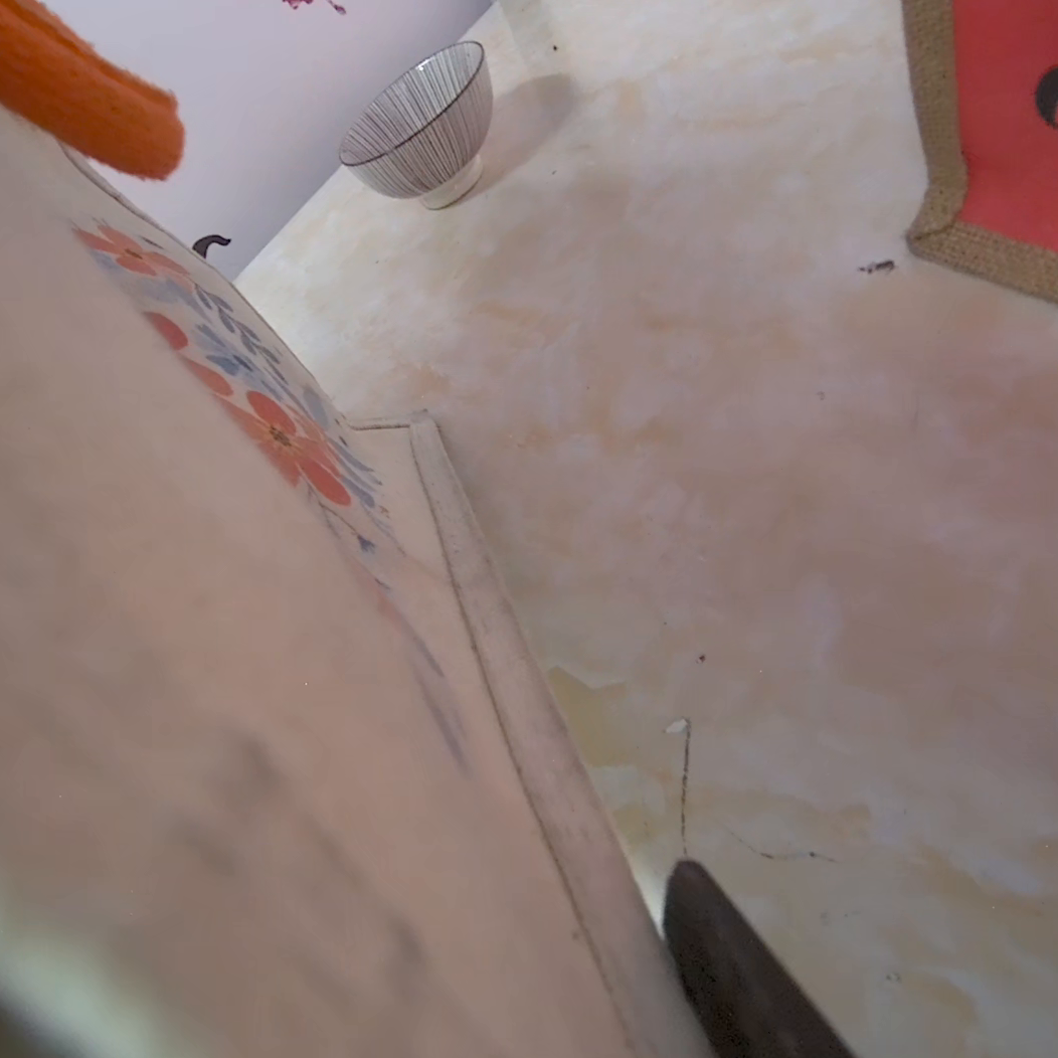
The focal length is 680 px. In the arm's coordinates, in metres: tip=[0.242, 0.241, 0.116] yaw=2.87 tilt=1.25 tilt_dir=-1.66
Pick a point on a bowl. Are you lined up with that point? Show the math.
Bowl: pixel (415, 138)
Where the gripper would land if lowered straight down: (697, 1028)
Offset right in the picture ≈ -0.064 m
Offset up in the picture ≈ 0.414 m
Picture right, in the arm's axes = (cos(yaw), sin(yaw)) = (cos(2.87), sin(2.87)) = (-0.963, 0.268)
Picture up, in the arm's axes = (-sin(yaw), cos(yaw)) = (-0.268, -0.963)
Move = offset right * picture right + offset up * picture up = -0.064 * (-0.963, 0.268) + 0.414 * (-0.268, -0.963) = (-0.049, -0.416) m
Goal = tip + move = (0.242, 0.241) + (-0.049, -0.416) = (0.193, -0.175) m
Distance to move = sqrt((-0.049)^2 + (-0.416)^2) = 0.419 m
Lined up (within 0.02 m)? 0.419 >= 0.02, so no
